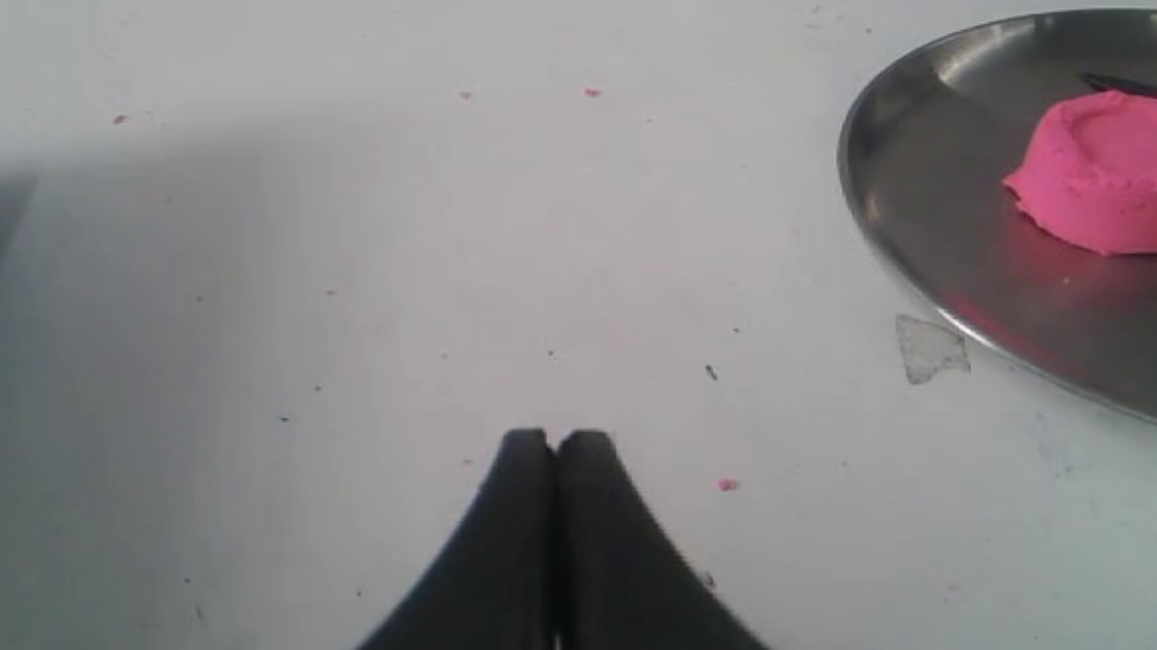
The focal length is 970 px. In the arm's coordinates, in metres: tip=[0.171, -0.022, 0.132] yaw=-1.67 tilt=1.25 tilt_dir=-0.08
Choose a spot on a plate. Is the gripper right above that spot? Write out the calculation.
Plate: at (902, 215)
Spot straight below the gripper: below the picture
Offset right in the picture: about 0.128 m
Offset up in the picture: about 0.228 m
Picture right, in the arm's axes = (cos(yaw), sin(yaw)) = (cos(-1.67), sin(-1.67)) = (-0.099, -0.995)
Picture up, in the arm's axes = (-sin(yaw), cos(yaw)) = (0.995, -0.099)
Move = offset right * picture right + offset up * picture up = 0.128 * (-0.099, -0.995) + 0.228 * (0.995, -0.099) = (0.214, -0.150) m
Goal = tip + move = (0.171, -0.022) + (0.214, -0.150) = (0.385, -0.172) m
Distance to move = sqrt(0.214^2 + (-0.150)^2) = 0.261 m
Lined up (within 0.02 m)? 0.261 >= 0.02, so no
